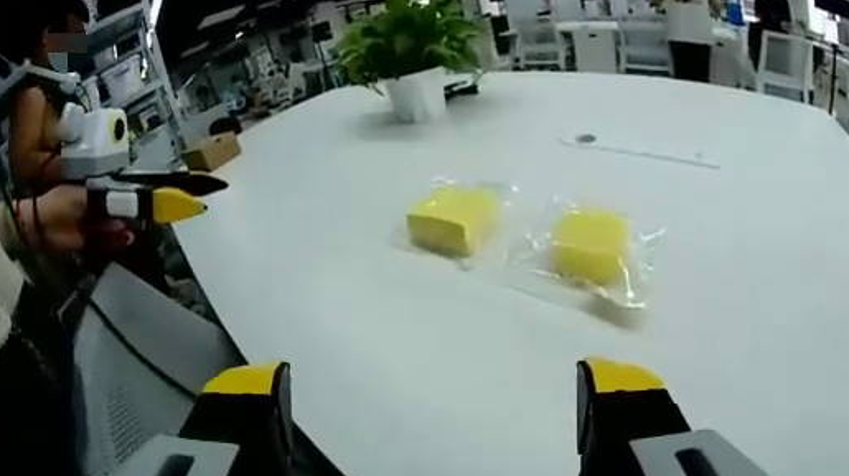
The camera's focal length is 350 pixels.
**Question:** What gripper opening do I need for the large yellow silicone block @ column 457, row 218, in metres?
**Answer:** About 0.105 meters.

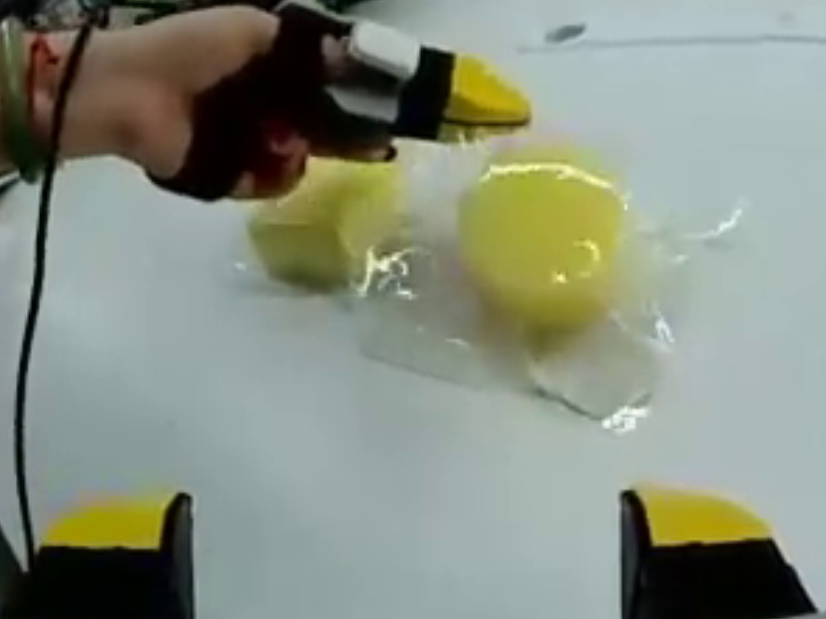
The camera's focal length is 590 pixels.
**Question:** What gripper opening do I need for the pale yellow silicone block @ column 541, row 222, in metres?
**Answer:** About 0.075 meters.

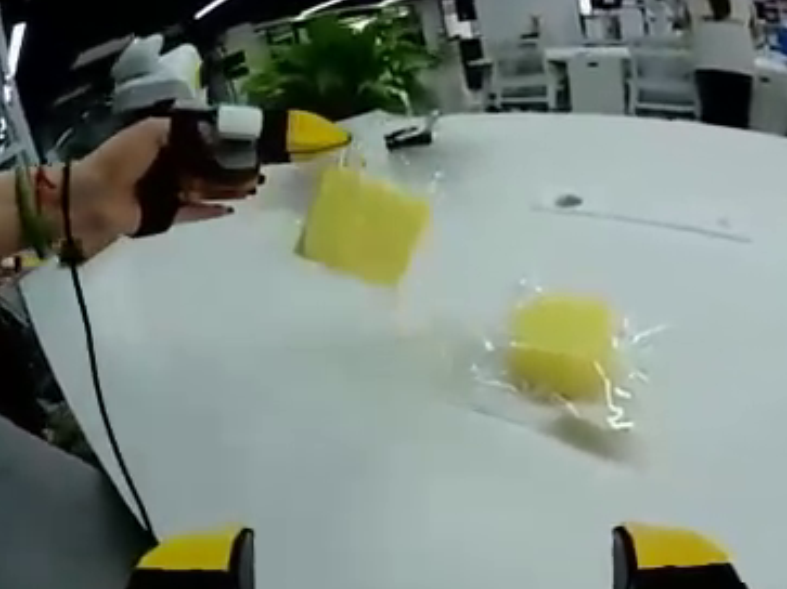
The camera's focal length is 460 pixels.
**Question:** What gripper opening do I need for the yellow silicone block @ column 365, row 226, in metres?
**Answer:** About 0.082 meters.

